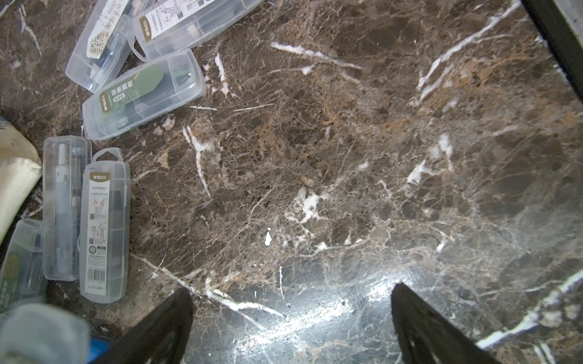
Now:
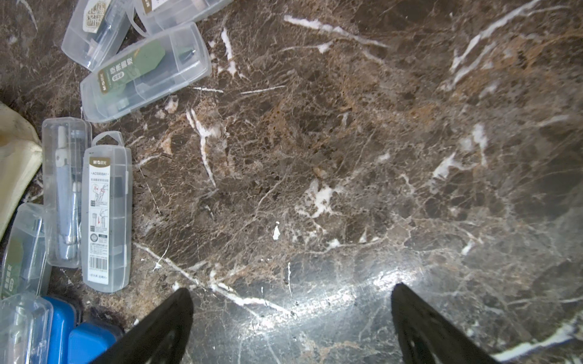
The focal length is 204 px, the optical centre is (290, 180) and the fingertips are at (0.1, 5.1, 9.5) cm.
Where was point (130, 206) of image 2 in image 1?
[128, 218]
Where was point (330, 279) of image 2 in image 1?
[319, 280]
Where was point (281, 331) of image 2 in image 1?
[275, 333]
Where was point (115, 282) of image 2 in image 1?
[112, 293]
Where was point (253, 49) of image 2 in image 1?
[244, 71]
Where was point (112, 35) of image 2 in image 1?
[114, 60]
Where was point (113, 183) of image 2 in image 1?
[112, 197]
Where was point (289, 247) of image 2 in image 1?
[280, 252]
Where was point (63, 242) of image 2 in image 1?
[61, 255]
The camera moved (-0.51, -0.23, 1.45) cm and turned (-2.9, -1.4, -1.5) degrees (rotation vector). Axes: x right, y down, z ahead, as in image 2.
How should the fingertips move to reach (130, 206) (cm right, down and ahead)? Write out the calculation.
In image 1: (128, 218)
Lens distortion: small
With the camera's turn undone = (128, 218) rotated by (2.9, 1.4, 1.5) degrees = (136, 203)
Shift in x = 136 − 130 = 6 px, too small to triangulate
Depth by eye ≈ 19.9 cm
Right of the camera = (x − centre x) × depth ÷ focal length = (130 − 290) × 19.9 ÷ 204 = -15.6 cm
Down from the camera = (y − centre y) × depth ÷ focal length = (206 − 180) × 19.9 ÷ 204 = 2.5 cm
From the fingertips = (right, down, depth) − fingertips = (-15.6, 2.5, 19.9) − (0.1, 5.1, 9.5) = (-15.7, -2.6, 10.4) cm
Would closing now pinch that exact spot? no
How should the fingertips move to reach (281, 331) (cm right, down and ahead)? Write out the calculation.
In image 1: (275, 333)
Lens distortion: small
With the camera's turn undone = (275, 333) rotated by (2.9, 1.4, 1.5) degrees = (277, 317)
Shift in y = 317 − 331 = -14 px
Pixels from centre = 317 − 180 = 137 px
Depth = (focal length × move down − pixels from centre × move ahead) ÷ shift = (204 × (-0.23) − 137 × 1.45) ÷ (-14) = (-46.92 − 198.65) ÷ (-14) = -245.57 ÷ (-14) = 17.5 cm
Right of the camera ≈ -0.7 cm
Down from the camera ≈ 12.0 cm
From the fingertips = (right, down, depth) − fingertips = (-0.7, 12.0, 17.5) − (0.1, 5.1, 9.5) = (-0.8, 6.9, 8.0) cm
Would closing now pinch that exact spot? no
